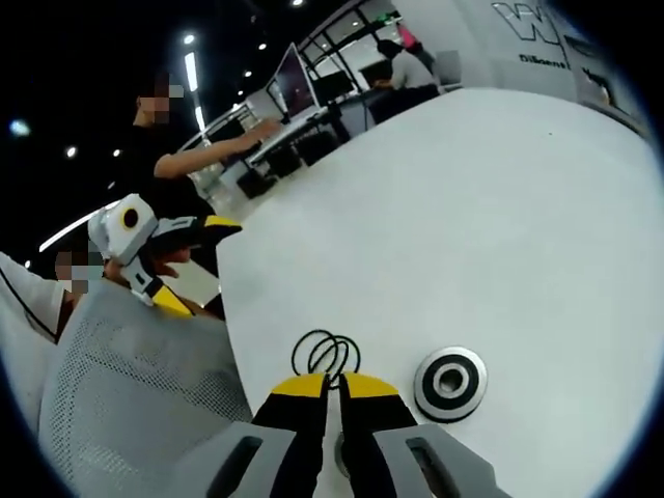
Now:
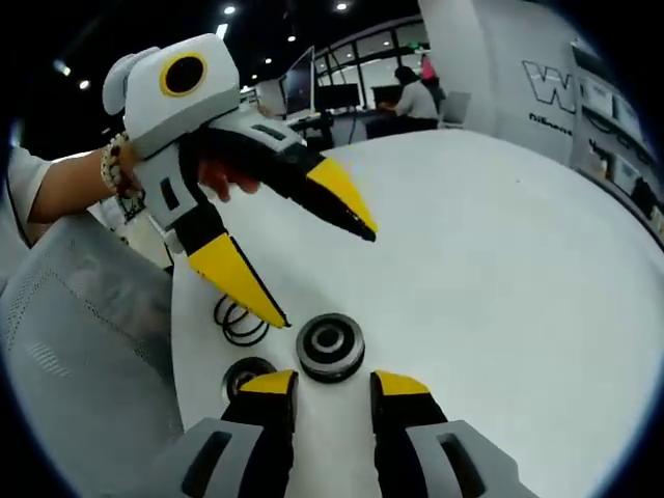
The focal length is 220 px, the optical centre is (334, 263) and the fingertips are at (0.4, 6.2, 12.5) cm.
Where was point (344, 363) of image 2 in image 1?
[470, 407]
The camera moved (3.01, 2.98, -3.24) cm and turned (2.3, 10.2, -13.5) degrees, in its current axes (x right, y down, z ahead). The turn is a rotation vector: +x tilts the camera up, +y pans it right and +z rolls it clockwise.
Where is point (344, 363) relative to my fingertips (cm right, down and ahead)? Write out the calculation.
Same point in image 1: (470, 407)
Lens distortion: too large to triangulate
Estimated depth ≈ 11.4 cm
Right of the camera ≈ 0.5 cm
Down from the camera ≈ 5.6 cm
Offset = (right, down, depth) - fingertips = (0.5, 5.6, 11.4) - (0.4, 6.2, 12.5) = (0.1, -0.6, -1.1) cm
Would the fingertips close on that exact spot? yes
